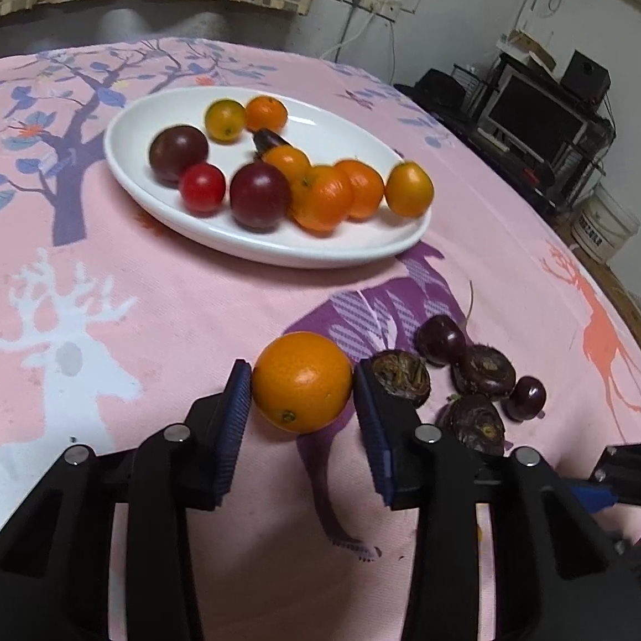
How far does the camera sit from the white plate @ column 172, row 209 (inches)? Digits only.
6.0
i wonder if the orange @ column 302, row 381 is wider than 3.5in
No.
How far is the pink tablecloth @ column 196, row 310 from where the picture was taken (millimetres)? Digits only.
164
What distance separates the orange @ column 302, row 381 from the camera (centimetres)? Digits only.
10.9
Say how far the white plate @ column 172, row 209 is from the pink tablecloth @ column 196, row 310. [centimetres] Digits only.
5.1
